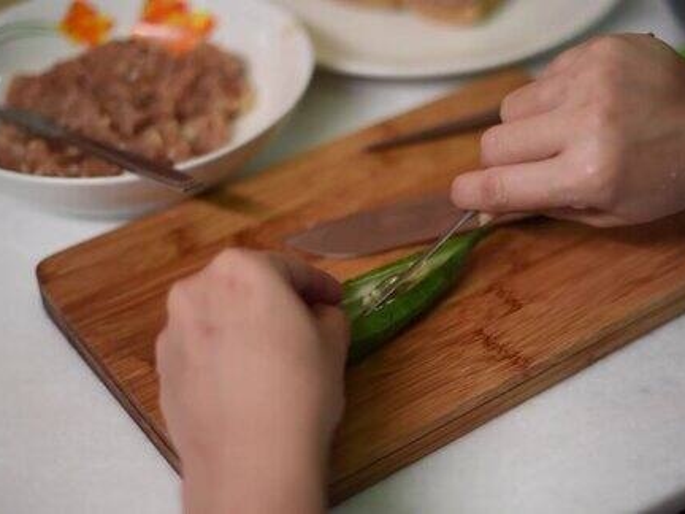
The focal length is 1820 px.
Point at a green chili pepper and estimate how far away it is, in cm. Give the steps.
Location: (406, 297)
Edges: (349, 348), (486, 230)
Size in pixels = √((486 - 349)² + (348 - 230)²) = 181 px
True size ≈ 6.5 cm
Depth = focal length · true size / size in pixels = 1820 · 6.5 / 181 = 65.4 cm
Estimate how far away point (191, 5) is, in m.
0.799
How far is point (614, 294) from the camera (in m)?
0.670
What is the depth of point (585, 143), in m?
0.653
